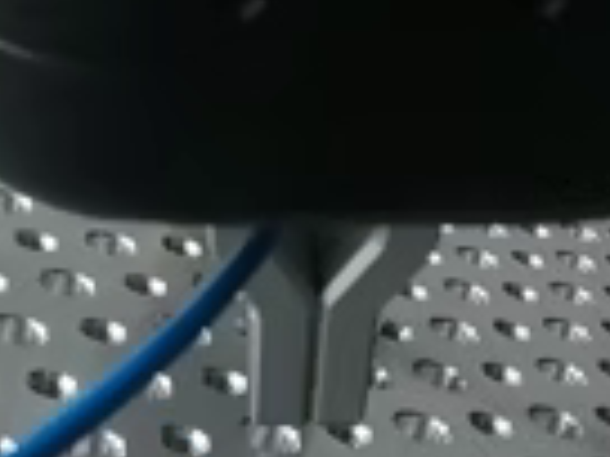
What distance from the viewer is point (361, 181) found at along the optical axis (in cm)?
8.8

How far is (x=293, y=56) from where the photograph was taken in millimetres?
82

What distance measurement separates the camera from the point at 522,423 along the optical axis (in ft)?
0.723

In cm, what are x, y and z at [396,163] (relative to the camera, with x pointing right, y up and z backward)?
(0.6, 0.4, -8.7)

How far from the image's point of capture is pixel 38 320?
200 mm

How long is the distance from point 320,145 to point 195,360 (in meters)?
0.122

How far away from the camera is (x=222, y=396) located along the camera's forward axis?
197mm

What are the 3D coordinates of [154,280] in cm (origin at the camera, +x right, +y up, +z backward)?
(-2.5, -0.9, -22.5)

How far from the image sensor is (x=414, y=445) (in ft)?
0.663

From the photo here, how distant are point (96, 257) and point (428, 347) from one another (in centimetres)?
5.9

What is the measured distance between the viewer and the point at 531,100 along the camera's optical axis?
0.085 metres

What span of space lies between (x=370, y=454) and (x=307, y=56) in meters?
0.123

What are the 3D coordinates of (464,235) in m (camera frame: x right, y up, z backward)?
(0.034, -0.002, -0.293)

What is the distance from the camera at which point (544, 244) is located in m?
0.302

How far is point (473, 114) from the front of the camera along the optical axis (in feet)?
0.279
